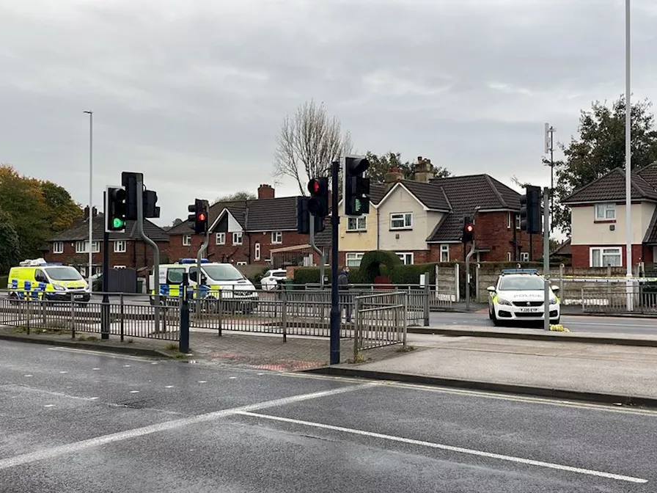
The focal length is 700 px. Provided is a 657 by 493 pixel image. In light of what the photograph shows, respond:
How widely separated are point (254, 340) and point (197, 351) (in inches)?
71.4

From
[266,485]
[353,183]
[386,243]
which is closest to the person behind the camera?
[266,485]

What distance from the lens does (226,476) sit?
5824 millimetres

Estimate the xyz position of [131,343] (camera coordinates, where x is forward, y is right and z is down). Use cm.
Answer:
(1527, -430, 212)

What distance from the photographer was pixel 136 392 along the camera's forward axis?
987 cm

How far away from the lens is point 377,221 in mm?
51844

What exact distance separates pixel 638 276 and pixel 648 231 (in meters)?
14.5

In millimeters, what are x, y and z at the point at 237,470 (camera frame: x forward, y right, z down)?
(5988, -775, 1916)

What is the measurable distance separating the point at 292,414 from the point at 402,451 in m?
2.05

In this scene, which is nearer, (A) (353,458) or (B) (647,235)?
(A) (353,458)

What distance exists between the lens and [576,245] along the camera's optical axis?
139 ft

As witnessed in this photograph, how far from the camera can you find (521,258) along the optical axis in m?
51.3

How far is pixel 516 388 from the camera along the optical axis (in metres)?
9.78

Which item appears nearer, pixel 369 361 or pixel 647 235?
pixel 369 361

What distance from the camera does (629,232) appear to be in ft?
88.3

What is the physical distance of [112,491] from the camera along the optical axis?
545 cm

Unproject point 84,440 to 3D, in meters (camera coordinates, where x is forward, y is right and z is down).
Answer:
(7.12, -2.48, 1.97)

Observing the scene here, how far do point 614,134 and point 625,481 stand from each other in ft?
183

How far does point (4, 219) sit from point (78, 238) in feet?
26.2

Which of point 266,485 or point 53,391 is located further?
point 53,391

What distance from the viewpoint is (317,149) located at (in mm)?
57344

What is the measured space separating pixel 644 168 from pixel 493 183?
32.7ft

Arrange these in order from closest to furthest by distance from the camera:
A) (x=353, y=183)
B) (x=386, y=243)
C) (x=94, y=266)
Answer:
(x=353, y=183)
(x=386, y=243)
(x=94, y=266)
